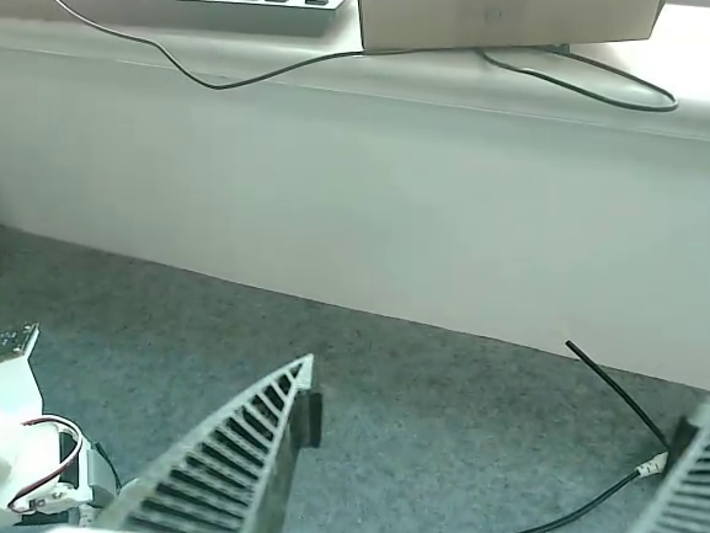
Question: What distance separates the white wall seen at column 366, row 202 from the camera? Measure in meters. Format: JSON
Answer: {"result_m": 0.475}

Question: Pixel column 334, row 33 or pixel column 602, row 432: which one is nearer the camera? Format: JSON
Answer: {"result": "pixel column 334, row 33"}

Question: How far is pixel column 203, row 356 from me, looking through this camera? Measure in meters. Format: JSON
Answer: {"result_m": 0.529}

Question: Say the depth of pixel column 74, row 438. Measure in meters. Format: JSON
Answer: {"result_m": 0.346}

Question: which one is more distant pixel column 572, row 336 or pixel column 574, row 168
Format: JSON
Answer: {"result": "pixel column 572, row 336"}

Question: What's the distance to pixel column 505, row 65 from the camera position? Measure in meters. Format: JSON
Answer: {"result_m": 0.346}

